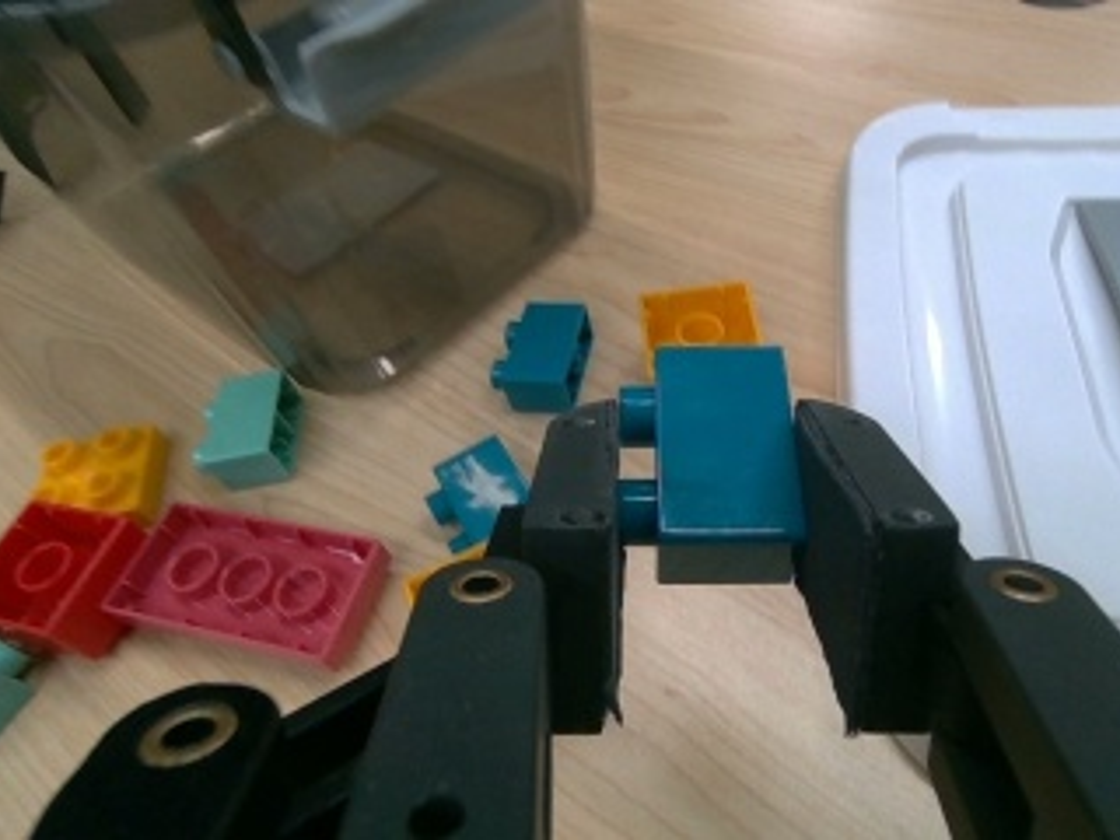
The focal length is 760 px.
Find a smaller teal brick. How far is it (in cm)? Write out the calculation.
Location: (544, 348)
Edges: (542, 302), (542, 411)
Apparent size = 411 - 302 = 109 px
True size ~ 3.4 cm
Depth = focal length * true size / apparent size = 760 * 3.4 / 109 = 23.7 cm
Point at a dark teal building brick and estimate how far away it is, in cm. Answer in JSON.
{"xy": [722, 460], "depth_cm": 10.0}
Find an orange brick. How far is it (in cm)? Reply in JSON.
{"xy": [701, 323], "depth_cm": 21.3}
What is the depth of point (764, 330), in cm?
23.7
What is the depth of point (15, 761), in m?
0.179
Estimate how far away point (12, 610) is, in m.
0.184
